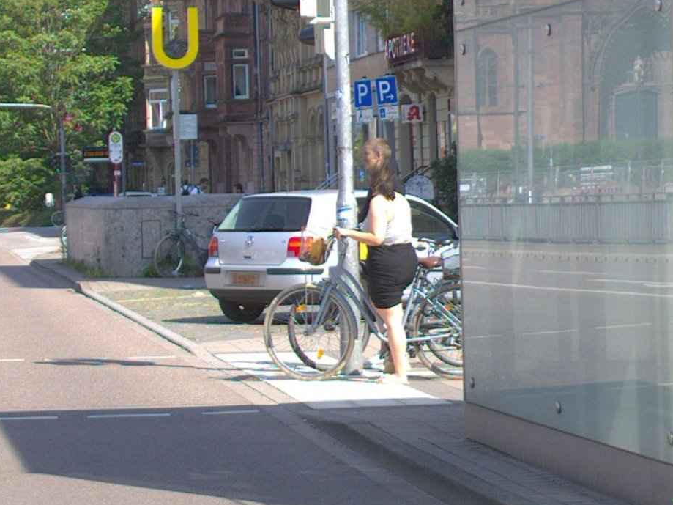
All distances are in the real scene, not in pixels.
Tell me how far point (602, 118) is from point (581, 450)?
1.50 metres

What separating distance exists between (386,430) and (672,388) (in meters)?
3.99

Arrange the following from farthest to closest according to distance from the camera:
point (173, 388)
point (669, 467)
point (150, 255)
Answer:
point (150, 255) > point (173, 388) > point (669, 467)

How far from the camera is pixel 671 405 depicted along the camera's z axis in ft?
32.6

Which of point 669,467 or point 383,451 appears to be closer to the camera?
point 669,467

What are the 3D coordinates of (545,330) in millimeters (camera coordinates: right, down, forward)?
(966, 357, 11620)

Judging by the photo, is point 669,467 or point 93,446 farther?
point 93,446

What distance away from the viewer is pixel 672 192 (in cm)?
984

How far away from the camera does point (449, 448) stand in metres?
12.6

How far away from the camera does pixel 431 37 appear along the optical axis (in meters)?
67.8

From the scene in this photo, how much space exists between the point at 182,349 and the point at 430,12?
44.6 m

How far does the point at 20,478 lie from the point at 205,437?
1.87 meters

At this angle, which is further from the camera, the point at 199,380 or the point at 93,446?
the point at 199,380

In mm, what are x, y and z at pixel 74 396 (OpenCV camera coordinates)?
(-1816, 987, 17497)

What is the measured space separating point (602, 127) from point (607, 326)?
2.81 feet

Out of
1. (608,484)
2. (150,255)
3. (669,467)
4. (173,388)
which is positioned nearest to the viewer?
(669,467)

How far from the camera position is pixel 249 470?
42.2ft

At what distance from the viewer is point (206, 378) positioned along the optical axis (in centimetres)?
1890

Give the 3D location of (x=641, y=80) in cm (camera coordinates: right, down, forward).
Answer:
(122, -69, 1002)

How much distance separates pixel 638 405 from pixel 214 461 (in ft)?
11.6

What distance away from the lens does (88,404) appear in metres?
16.8

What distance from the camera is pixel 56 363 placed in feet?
68.3

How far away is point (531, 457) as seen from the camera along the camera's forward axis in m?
11.9
